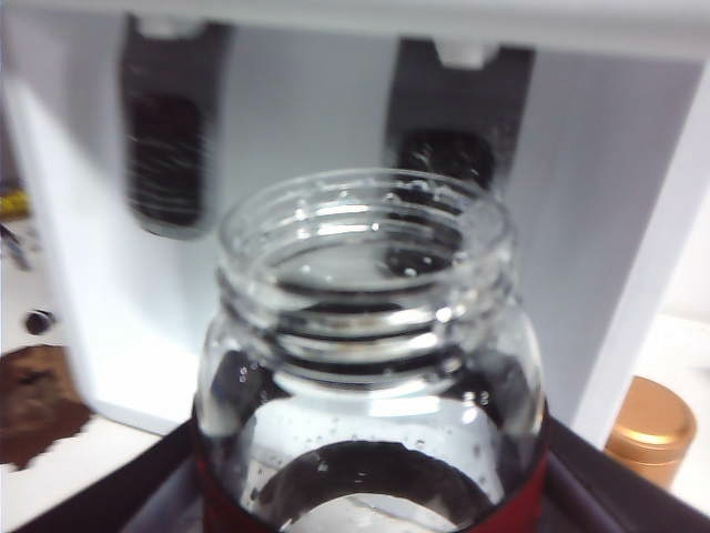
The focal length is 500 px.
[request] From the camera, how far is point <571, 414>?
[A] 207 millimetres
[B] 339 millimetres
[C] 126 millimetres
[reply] [A]
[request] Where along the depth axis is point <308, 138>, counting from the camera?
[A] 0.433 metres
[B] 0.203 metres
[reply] [B]
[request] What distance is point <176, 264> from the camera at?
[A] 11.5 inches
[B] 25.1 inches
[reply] [A]
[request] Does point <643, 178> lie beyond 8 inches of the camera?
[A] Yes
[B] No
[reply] [B]
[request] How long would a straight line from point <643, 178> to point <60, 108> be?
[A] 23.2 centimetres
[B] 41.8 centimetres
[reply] [A]
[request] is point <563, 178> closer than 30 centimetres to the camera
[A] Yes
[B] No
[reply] [A]
